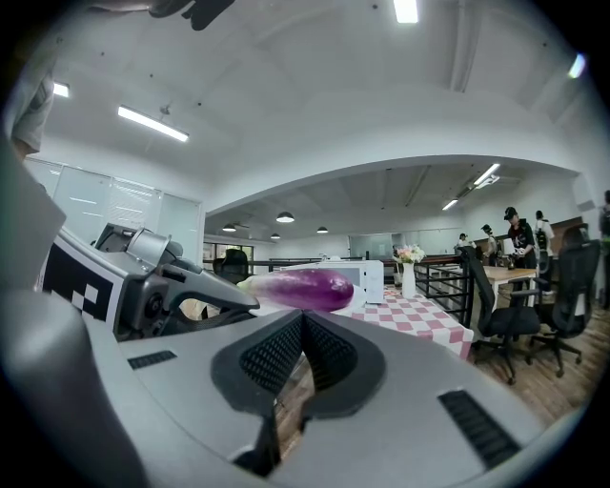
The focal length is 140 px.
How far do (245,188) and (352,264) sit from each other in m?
2.419

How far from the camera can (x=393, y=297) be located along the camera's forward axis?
84.7cm

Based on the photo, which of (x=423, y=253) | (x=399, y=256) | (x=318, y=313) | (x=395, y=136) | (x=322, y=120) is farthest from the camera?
(x=322, y=120)

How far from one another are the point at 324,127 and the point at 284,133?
752mm

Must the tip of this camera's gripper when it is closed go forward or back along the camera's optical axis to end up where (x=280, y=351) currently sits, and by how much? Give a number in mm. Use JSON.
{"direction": "back", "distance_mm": 31}

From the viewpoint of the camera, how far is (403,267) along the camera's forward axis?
2.949 ft

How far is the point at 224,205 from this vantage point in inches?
106.52

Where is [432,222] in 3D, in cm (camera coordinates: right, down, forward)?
(461.4, -72.0, 430.5)

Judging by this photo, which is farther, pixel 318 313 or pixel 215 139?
pixel 215 139

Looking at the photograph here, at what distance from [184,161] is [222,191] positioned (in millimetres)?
1192

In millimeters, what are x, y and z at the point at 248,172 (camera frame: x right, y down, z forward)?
(-1132, -1325, 2489)

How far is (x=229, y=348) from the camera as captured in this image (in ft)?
0.175

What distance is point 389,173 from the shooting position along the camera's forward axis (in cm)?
328.9

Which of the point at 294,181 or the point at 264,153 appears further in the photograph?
the point at 264,153

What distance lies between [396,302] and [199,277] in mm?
963

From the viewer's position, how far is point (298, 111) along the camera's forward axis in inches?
78.46

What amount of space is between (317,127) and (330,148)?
52.4 centimetres

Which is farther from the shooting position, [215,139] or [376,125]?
[215,139]

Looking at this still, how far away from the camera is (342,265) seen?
35.41 inches

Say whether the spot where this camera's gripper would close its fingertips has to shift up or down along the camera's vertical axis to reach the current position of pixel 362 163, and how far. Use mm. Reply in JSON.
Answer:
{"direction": "up", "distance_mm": 1010}

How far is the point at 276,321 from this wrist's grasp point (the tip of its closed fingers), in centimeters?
2.5

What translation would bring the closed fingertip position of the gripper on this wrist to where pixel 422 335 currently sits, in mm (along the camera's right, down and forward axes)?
(422, 283, 273)

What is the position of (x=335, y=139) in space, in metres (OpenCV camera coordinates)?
(0.402, -1.440, 1.751)

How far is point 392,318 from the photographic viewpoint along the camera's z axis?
0.558 m

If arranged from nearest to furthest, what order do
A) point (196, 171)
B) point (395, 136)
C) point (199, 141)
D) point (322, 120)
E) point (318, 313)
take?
point (318, 313) → point (395, 136) → point (322, 120) → point (199, 141) → point (196, 171)

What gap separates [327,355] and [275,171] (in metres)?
2.480

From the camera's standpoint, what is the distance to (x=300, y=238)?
564.7cm
